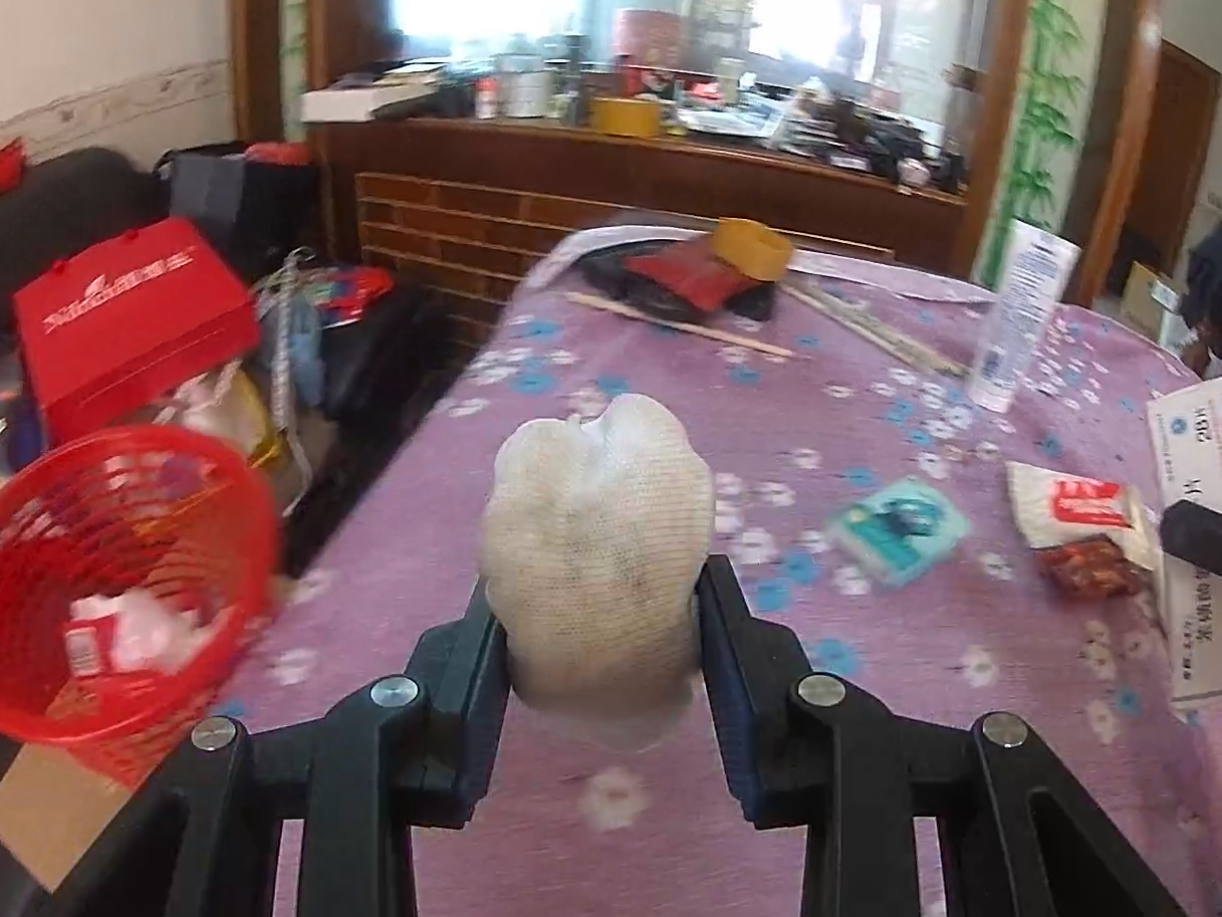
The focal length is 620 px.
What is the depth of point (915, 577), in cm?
29.9
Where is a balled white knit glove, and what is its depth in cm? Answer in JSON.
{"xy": [597, 537], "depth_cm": 9.7}
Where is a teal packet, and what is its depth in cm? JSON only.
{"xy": [896, 529], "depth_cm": 30.1}
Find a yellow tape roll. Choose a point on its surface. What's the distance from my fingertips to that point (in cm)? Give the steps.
Where the fingertips would meet: pixel (607, 575), depth ~ 13.1 cm
Yellow tape roll: pixel (748, 246), depth ~ 51.2 cm
Ahead = object depth - fingertip depth = 51.2 - 13.1 = 38.1 cm
Right of the fingertips ~ 12.1 cm
Down from the fingertips ~ -18.0 cm
Total distance = sqrt(ahead**2 + right**2 + down**2) = sqrt(38.1**2 + 12.1**2 + (-18.0)**2) = 43.8 cm
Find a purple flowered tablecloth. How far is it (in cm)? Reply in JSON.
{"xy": [714, 904], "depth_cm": 16.1}
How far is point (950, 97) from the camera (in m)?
0.851
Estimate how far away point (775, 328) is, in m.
0.533
